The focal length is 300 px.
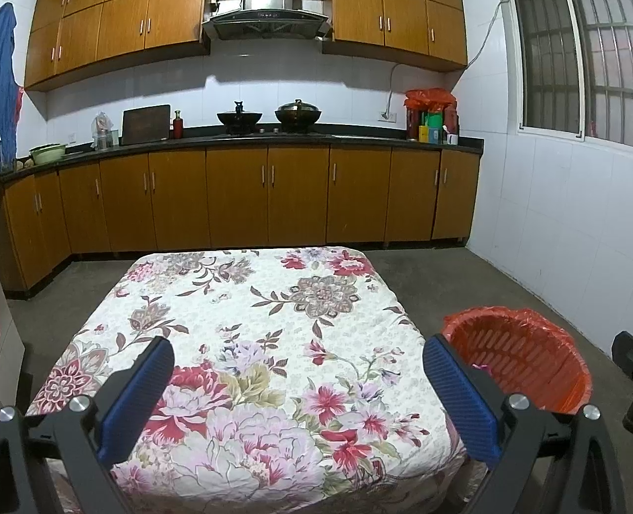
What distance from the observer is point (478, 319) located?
48.4 cm

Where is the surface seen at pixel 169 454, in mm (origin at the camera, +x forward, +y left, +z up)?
(228, 143, -198)

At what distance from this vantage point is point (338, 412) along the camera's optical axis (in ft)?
1.00

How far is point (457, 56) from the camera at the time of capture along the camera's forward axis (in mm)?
1817

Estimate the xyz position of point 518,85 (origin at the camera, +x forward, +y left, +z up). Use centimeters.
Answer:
(148.7, -140.9, 116.6)

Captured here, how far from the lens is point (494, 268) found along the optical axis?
1904 millimetres

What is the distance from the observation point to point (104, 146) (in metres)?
1.80

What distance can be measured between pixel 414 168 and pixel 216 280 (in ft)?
5.64

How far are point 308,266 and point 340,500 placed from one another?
0.49 metres

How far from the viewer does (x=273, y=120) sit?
2.16 metres

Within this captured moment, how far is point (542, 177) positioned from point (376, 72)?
153.7cm

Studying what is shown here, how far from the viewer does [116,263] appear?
177.9 cm

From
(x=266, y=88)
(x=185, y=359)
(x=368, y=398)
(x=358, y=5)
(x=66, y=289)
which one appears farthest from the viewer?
(x=266, y=88)

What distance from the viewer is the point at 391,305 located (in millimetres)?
513

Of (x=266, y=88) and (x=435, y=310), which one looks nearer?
(x=435, y=310)

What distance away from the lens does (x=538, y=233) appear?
4.873 ft

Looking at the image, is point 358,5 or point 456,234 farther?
point 456,234

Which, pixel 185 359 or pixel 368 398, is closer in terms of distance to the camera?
pixel 368 398

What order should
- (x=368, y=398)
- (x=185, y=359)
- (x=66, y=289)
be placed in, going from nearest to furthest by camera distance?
(x=368, y=398)
(x=185, y=359)
(x=66, y=289)

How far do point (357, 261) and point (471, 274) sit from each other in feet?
4.79

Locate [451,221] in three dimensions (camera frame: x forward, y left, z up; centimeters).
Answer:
(213.4, -102.5, 26.3)

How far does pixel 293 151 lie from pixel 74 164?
1.51 metres

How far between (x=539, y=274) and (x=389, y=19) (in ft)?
6.55
